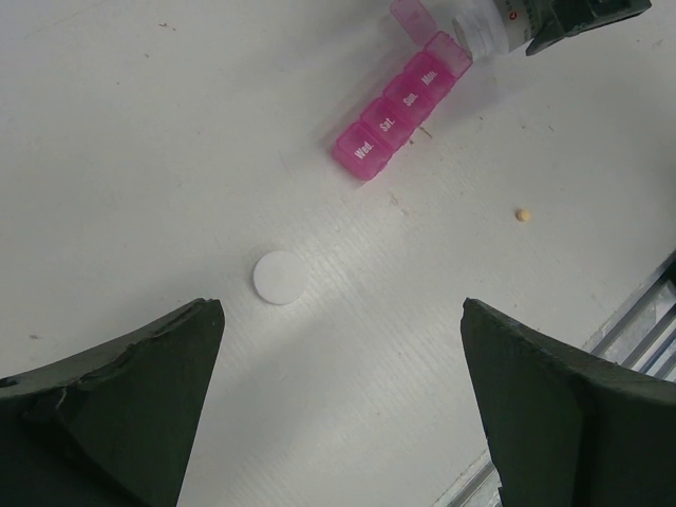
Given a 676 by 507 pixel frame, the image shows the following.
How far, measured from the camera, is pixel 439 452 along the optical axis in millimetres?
316

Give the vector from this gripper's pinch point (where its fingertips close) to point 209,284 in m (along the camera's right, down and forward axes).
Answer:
(-0.091, 0.001, 0.142)

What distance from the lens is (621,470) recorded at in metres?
0.064

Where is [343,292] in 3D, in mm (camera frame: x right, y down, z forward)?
(4, 26, 313)

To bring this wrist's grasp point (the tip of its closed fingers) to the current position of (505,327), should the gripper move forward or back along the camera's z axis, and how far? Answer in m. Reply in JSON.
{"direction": "back", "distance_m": 0.038}

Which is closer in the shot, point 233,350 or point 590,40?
point 233,350

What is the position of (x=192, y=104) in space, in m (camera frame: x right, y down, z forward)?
(-0.107, -0.113, 0.304)

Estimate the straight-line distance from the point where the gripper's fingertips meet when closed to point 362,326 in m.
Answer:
0.168

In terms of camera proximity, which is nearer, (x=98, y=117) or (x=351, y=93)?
(x=98, y=117)

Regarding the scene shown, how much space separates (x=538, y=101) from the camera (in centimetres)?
37.8

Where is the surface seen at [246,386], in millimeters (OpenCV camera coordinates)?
(-64, 90, 288)

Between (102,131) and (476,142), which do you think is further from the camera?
(476,142)

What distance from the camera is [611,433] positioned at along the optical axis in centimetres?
6.6

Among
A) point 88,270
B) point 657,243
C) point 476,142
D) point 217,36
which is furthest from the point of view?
point 657,243

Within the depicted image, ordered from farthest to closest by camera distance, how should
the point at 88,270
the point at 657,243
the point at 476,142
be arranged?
the point at 657,243 → the point at 476,142 → the point at 88,270

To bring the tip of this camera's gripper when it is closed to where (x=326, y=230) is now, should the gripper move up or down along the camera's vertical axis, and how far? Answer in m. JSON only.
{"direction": "up", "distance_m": 0.038}

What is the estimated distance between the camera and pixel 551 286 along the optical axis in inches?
14.06

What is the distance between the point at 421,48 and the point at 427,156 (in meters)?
0.098

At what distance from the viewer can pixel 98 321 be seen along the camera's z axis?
0.272 meters

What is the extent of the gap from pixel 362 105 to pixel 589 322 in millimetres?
273

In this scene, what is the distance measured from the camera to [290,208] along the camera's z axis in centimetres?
31.2

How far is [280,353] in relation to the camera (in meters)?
0.297

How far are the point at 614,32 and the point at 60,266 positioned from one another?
533mm

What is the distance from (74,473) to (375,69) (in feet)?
1.124

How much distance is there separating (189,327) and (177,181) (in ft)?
0.664

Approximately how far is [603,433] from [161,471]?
9.9cm

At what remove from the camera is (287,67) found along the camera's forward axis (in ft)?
1.065
